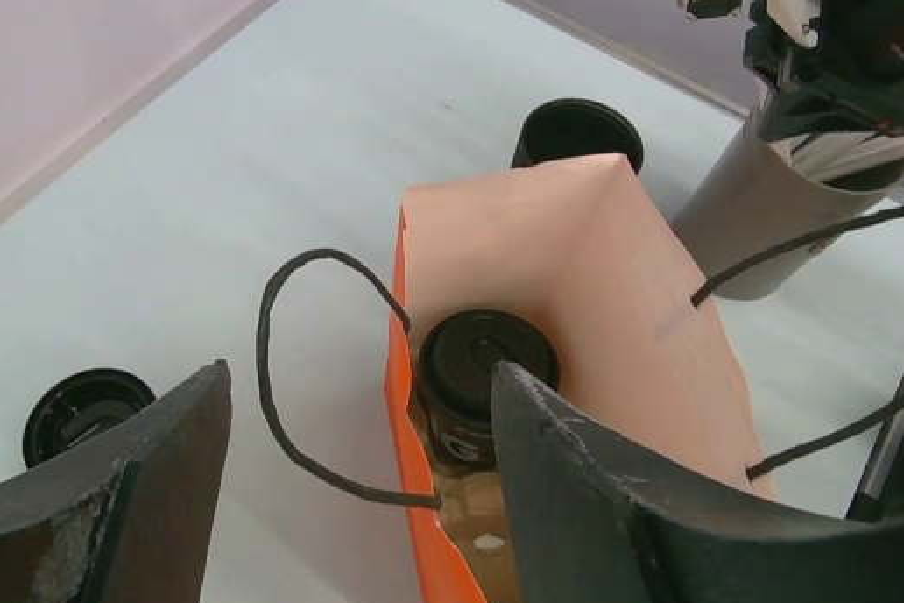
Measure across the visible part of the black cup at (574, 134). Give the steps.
True span ≈ 8.9 cm
Edge pixels: (520, 132), (639, 137)
Span in pixels = √((639 − 520)² + (137 − 132)²) = 119 px
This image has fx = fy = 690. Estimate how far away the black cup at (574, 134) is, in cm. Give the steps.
Distance = focal length × true span / span in pixels = 690 × 8.9 / 119 = 51.6 cm
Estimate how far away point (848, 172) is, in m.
0.508
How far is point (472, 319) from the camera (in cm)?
44.5
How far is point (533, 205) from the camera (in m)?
0.352
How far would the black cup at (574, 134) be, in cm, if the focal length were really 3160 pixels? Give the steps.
Distance = focal length × true span / span in pixels = 3160 × 8.9 / 119 = 236.3 cm
